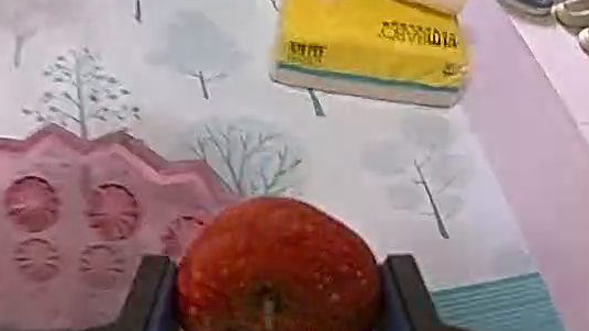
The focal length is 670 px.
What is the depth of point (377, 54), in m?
0.460
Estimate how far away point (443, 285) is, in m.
0.381
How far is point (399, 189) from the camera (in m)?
0.430
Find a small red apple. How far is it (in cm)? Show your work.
Position in the image: (281, 290)
Edges: (179, 295), (380, 288)
Span in the image = sqrt((380 - 179)^2 + (295 - 288)^2) = 201 px
Physical span ≈ 3.3 cm
Depth = focal length * physical span / span in the image = 670 * 3.3 / 201 = 11.0 cm
